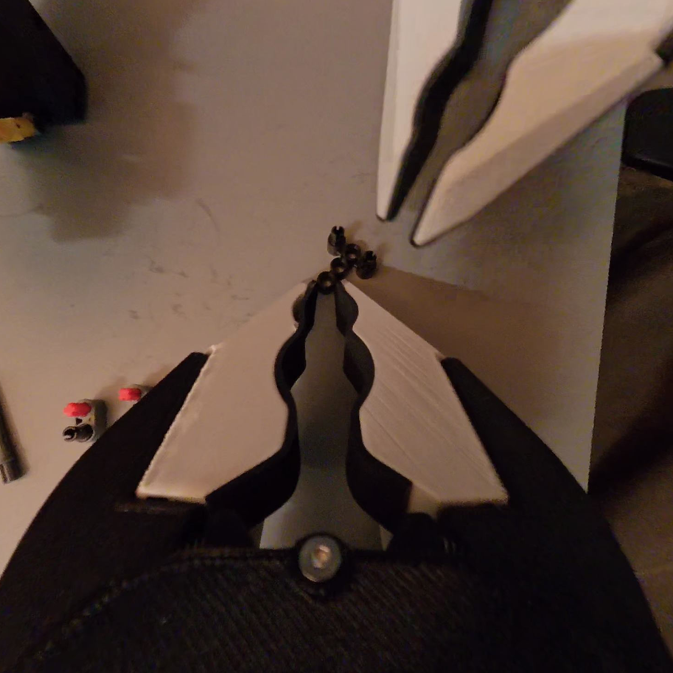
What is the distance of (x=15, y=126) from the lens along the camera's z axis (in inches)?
5.60

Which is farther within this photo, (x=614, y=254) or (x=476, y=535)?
(x=614, y=254)

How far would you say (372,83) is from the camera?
176 millimetres

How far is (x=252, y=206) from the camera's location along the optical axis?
160mm

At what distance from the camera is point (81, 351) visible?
14.3 centimetres

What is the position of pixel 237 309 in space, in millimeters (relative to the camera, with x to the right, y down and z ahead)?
(-41, -11, 151)

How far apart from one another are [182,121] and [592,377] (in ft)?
0.69

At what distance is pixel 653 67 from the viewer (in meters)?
0.07

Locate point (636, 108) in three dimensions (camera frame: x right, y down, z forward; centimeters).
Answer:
(23.6, -18.0, 29.4)

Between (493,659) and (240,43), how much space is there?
233mm

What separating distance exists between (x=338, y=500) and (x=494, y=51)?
8.81 inches

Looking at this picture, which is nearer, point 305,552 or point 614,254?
point 305,552

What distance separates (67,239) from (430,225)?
0.484 feet

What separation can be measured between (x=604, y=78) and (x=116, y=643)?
126 millimetres

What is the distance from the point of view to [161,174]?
0.16 meters

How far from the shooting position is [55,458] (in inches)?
5.34

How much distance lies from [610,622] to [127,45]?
255 millimetres

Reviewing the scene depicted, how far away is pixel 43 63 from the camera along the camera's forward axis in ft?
0.45

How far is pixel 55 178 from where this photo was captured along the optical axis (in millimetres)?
157

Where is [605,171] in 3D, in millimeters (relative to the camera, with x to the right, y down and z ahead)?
(125, -77, 174)
